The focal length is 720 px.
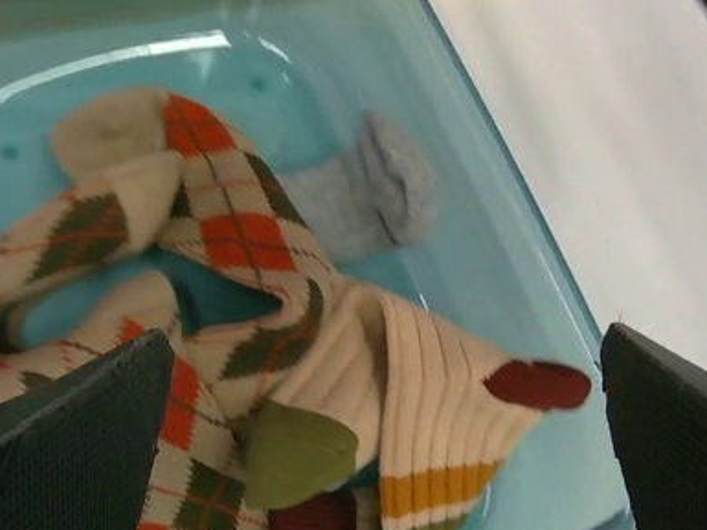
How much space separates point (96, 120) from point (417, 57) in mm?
152

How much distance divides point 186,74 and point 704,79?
359mm

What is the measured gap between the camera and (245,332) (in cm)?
28.2

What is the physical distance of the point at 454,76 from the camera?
0.328 m

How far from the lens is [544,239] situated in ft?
1.035

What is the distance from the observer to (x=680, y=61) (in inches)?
19.49

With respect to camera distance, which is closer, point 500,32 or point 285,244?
point 285,244

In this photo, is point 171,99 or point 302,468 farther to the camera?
point 171,99

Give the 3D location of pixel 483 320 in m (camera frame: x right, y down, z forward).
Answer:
(0.065, 0.028, 0.359)

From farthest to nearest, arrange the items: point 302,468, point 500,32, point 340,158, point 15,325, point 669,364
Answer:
point 500,32 > point 340,158 > point 15,325 > point 302,468 > point 669,364

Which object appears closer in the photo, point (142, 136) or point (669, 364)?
point (669, 364)

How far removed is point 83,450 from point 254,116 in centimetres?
29.6

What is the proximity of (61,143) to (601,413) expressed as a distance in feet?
1.024

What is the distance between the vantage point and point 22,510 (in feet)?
0.297

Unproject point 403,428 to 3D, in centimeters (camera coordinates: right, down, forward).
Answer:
(2.1, 6.8, 30.2)

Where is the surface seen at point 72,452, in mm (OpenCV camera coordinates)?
(-40, 26, 104)

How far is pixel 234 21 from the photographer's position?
38.7 centimetres

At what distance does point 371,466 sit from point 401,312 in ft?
0.231

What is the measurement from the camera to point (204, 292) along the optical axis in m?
0.309

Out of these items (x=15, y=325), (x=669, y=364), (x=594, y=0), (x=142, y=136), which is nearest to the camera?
(x=669, y=364)

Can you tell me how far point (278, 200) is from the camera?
0.318 metres

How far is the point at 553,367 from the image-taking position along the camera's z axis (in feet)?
1.001

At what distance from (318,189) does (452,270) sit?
7.9 centimetres
